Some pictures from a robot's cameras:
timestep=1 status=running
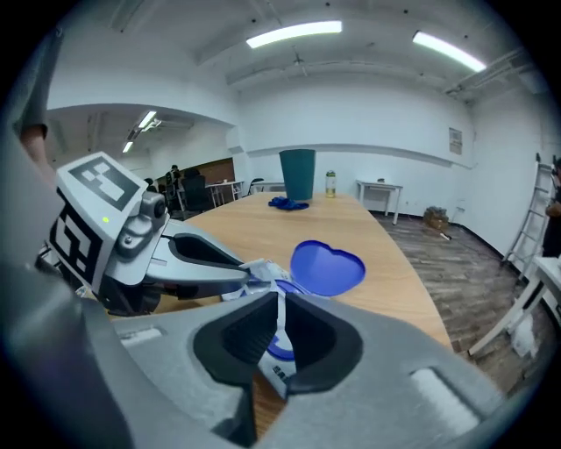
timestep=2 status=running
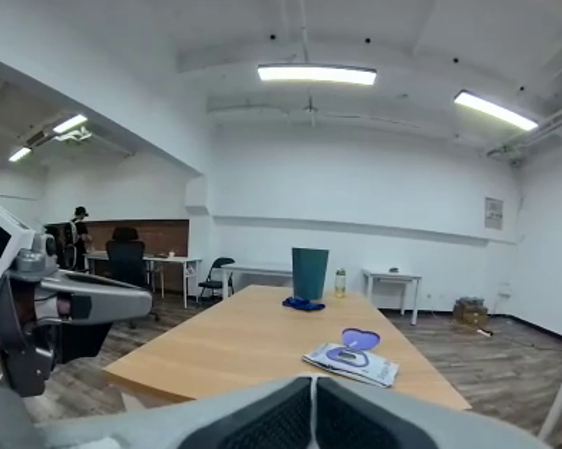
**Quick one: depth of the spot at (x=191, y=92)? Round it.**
293 centimeters

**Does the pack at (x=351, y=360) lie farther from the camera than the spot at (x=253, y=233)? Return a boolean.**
False

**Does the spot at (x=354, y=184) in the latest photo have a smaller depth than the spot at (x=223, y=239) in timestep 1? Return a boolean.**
False

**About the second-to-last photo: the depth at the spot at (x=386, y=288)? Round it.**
17 centimeters

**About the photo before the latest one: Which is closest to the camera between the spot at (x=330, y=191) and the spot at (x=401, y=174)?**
The spot at (x=330, y=191)

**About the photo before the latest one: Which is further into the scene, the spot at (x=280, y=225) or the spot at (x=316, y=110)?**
The spot at (x=316, y=110)

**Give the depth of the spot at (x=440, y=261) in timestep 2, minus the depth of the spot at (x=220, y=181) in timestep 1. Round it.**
-61 centimeters

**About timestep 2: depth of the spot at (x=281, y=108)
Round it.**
322 centimeters

